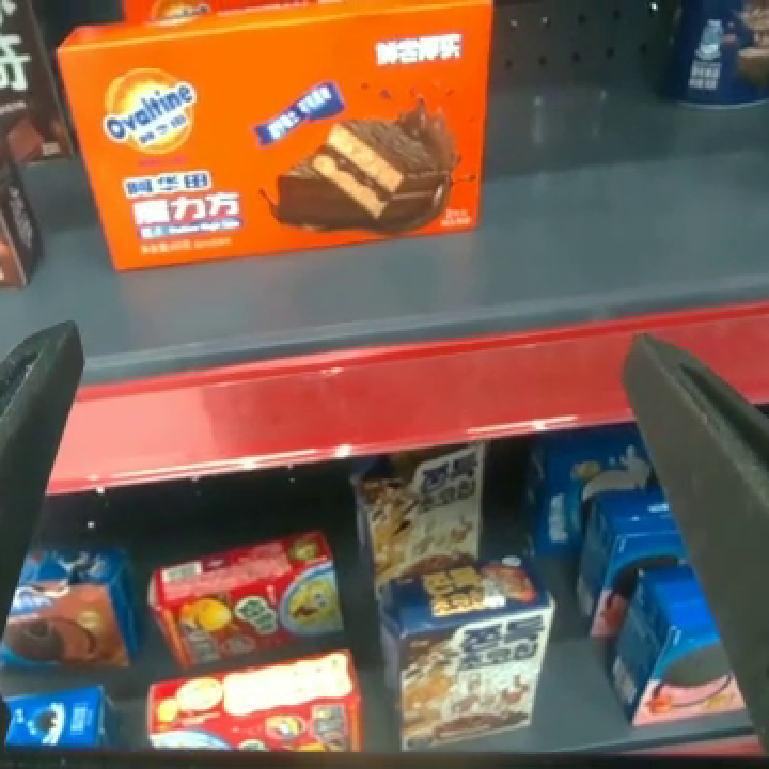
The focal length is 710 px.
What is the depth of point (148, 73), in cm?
28.2
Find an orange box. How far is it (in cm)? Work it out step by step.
Location: (280, 124)
Edges: (83, 151), (482, 108)
Apparent size = √((482 − 83)² + (151 − 108)²) = 401 px
Physical size ≈ 17.2 cm
Distance = focal length × physical size ÷ apparent size = 710 × 17.2 ÷ 401 = 30.5 cm
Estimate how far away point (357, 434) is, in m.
0.281
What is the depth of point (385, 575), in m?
0.652
